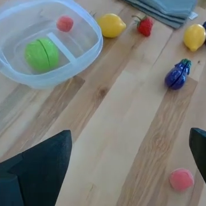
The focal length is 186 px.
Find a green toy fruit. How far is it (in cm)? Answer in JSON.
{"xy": [41, 54], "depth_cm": 28.3}
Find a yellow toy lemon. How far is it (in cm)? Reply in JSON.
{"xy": [195, 35], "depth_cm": 36.4}
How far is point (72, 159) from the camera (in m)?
0.26
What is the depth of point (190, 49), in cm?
38.9
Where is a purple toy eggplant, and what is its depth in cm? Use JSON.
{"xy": [178, 75], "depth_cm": 31.6}
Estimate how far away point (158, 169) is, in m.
0.27
